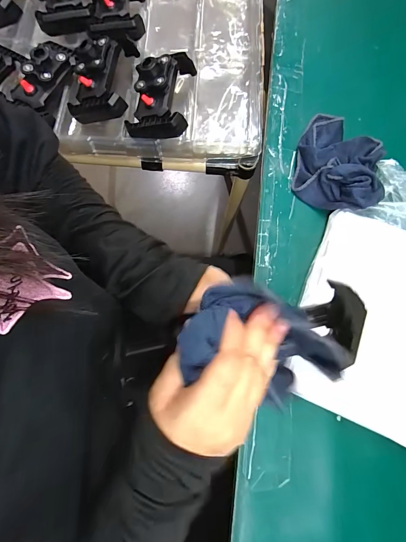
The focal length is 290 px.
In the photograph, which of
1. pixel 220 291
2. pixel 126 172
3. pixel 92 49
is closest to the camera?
pixel 220 291

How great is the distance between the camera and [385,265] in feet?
1.106

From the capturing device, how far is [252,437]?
346 mm

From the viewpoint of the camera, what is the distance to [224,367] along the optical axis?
7.69 inches

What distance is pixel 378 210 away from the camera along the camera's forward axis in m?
0.360

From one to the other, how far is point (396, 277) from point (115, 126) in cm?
44.6

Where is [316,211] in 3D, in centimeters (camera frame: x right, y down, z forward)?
(15.4, -8.3, 37.7)

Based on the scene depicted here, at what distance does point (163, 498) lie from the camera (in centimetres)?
21.7

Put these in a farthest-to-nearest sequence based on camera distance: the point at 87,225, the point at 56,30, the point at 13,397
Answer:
1. the point at 56,30
2. the point at 87,225
3. the point at 13,397

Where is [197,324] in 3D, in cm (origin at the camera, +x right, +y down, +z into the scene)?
(-0.3, 3.4, 20.5)

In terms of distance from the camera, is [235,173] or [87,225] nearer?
[87,225]

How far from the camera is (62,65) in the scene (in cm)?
39.6

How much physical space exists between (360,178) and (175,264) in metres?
0.267

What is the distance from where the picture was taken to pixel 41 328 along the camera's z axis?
187 millimetres

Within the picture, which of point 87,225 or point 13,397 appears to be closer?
point 13,397

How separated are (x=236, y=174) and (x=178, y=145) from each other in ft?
0.349

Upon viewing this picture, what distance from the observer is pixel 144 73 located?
37.6cm

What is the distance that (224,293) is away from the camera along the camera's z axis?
0.230 metres

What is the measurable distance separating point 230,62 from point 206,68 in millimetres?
42

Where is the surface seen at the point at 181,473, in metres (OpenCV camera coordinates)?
(-0.014, 0.131, 0.213)

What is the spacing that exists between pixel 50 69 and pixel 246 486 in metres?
0.586

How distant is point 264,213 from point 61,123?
0.343 metres

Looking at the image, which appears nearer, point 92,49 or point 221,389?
point 221,389
